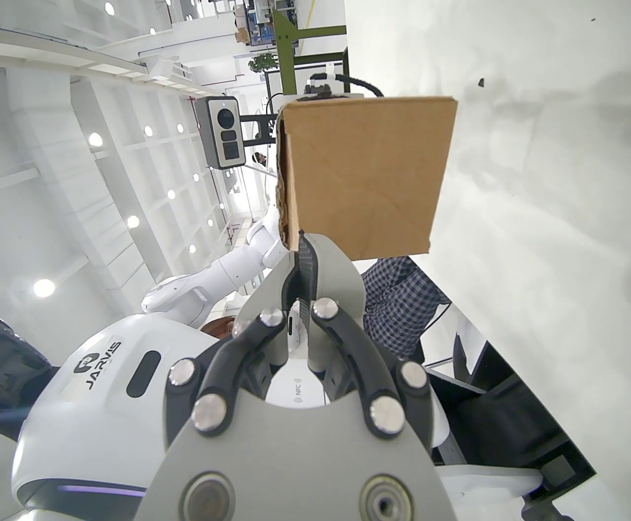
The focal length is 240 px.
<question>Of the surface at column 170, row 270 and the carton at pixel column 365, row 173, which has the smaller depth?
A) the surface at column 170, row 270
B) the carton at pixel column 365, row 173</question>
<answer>B)</answer>
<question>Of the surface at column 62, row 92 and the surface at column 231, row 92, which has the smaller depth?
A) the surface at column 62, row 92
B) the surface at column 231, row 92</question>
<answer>A)</answer>
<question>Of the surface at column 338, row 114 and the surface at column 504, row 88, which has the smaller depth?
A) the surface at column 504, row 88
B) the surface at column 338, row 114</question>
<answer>B)</answer>
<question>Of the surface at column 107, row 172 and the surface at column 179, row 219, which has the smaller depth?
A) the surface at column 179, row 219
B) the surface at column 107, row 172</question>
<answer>B)</answer>
